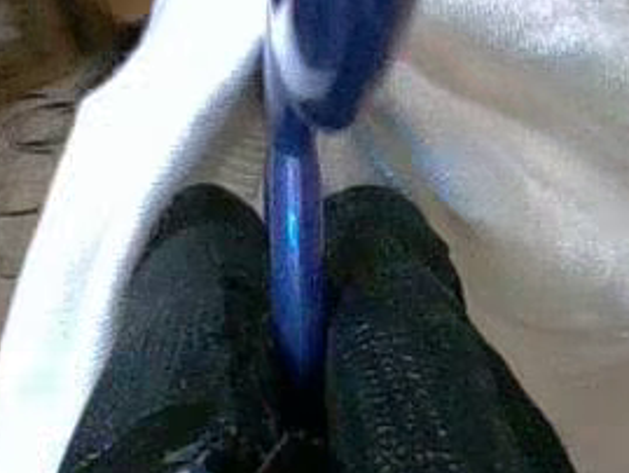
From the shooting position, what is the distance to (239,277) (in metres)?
0.074

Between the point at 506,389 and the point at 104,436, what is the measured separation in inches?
1.08

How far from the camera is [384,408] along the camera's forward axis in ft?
0.207

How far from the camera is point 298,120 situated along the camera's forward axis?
7.6 centimetres

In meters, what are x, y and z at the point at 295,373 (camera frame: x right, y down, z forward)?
(-0.001, 0.010, 0.070)

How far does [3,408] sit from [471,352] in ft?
0.211

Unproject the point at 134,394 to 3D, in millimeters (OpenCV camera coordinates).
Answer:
(-12, 11, 64)

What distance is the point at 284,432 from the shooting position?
0.064 meters

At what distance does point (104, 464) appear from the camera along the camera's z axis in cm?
6.1

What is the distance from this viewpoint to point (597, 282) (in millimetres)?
145

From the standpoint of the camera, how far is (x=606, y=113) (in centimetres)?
13.6

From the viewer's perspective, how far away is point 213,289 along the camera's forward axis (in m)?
0.072

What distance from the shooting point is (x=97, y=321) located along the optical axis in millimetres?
100

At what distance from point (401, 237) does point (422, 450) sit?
25 mm

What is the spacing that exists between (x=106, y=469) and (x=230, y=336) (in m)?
0.013

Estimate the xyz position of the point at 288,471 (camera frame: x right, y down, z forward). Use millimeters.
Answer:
(-2, 15, 63)
